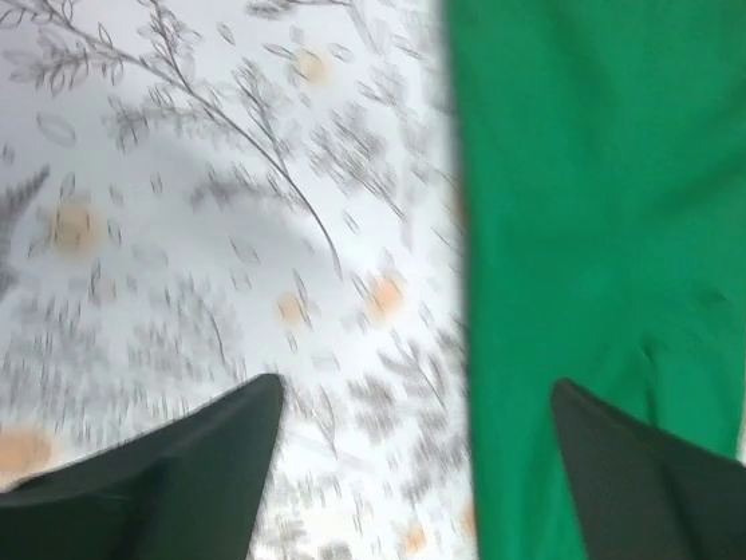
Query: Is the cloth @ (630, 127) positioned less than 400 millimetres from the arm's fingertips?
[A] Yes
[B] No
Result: [A] Yes
